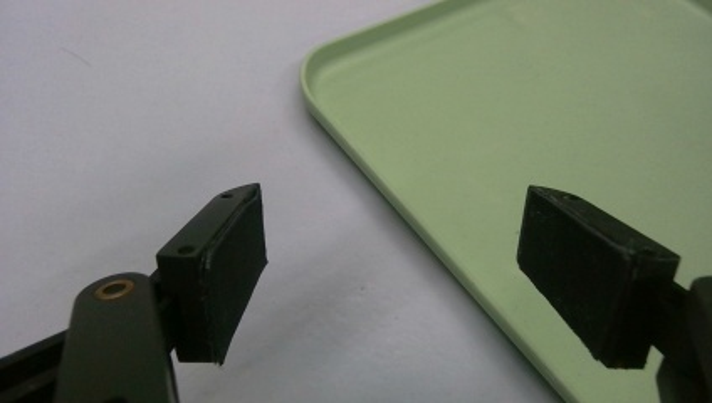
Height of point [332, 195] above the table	0.000 meters
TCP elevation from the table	0.055 meters
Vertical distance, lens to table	0.152 meters
